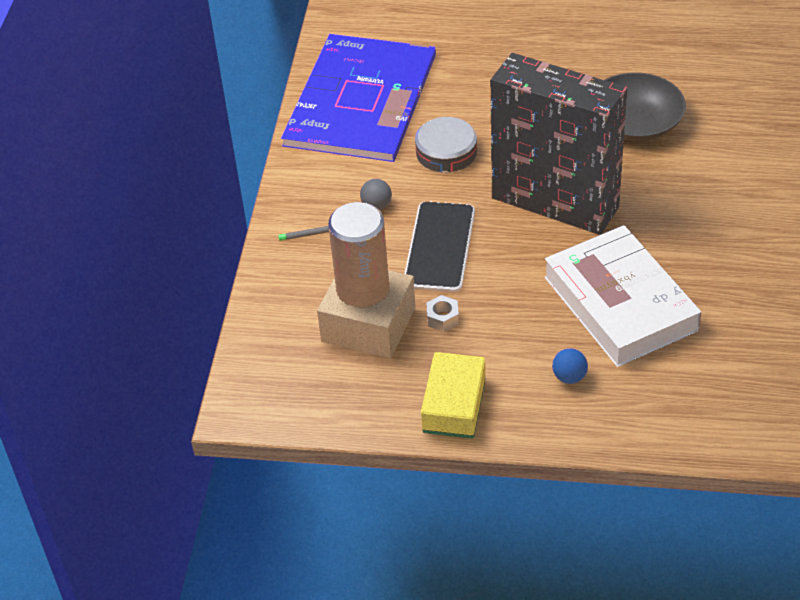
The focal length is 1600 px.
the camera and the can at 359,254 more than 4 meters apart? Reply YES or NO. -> NO
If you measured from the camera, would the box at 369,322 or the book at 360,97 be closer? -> box
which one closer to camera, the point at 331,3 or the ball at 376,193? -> ball at 376,193
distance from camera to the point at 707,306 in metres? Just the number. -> 2.00
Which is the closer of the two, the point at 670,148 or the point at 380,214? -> point at 380,214
